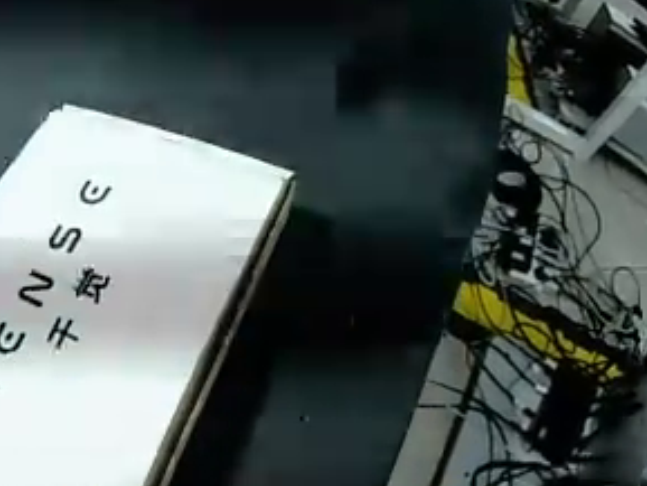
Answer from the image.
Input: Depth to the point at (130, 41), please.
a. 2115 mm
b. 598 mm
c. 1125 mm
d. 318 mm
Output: d. 318 mm
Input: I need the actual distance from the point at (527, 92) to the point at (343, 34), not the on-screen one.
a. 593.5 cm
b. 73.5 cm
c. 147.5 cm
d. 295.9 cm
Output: c. 147.5 cm
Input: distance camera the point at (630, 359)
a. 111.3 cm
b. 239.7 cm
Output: a. 111.3 cm
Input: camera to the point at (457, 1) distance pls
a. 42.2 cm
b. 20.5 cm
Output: a. 42.2 cm
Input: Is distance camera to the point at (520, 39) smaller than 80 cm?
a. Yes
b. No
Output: b. No
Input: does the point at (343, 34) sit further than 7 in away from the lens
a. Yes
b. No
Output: a. Yes
